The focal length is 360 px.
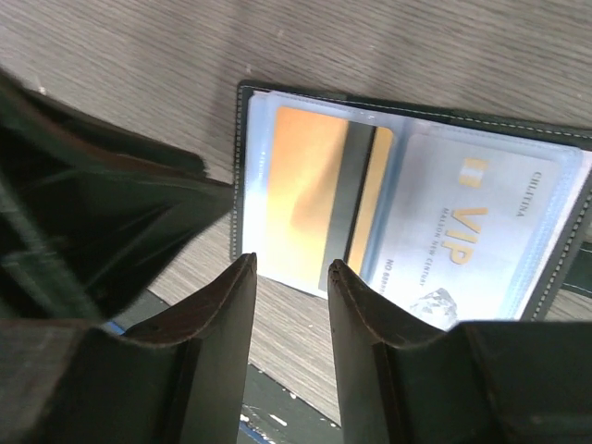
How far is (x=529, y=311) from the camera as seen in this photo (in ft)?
0.493

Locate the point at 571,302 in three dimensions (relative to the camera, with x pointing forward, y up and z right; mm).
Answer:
(147, -33, 113)

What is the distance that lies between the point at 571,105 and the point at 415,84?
55 mm

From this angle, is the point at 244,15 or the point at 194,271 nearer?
the point at 244,15

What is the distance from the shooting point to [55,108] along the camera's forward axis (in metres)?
0.123

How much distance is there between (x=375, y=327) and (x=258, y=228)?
0.127 metres

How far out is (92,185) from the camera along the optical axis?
4.48 inches

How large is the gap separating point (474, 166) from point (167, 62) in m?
0.162

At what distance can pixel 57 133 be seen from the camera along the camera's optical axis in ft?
0.314

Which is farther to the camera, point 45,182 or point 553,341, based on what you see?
point 45,182

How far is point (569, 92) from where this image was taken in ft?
0.413

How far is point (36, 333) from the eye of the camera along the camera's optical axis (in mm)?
34

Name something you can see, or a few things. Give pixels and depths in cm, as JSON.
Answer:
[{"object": "pale card", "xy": [468, 237], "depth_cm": 14.9}]

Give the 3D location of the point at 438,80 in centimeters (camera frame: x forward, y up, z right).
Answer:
(14.2, 5.6, 5.6)

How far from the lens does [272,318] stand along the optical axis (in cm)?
22.3

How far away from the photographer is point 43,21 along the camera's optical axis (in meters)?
0.223

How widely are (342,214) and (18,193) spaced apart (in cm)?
12.0

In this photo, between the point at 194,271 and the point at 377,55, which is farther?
the point at 194,271
